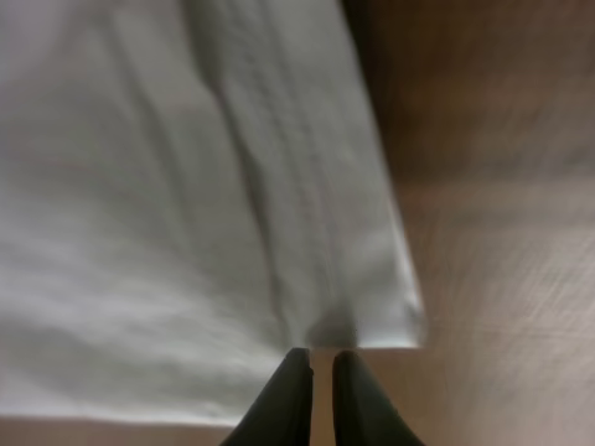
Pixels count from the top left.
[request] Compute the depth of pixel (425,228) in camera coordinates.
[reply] 3.4in
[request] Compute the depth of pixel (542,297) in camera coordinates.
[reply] 3.4in
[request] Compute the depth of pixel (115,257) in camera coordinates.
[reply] 4.5in
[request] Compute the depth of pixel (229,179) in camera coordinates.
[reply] 3.7in
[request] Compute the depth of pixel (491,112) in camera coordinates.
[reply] 2.8in
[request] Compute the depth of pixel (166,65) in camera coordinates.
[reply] 3.3in
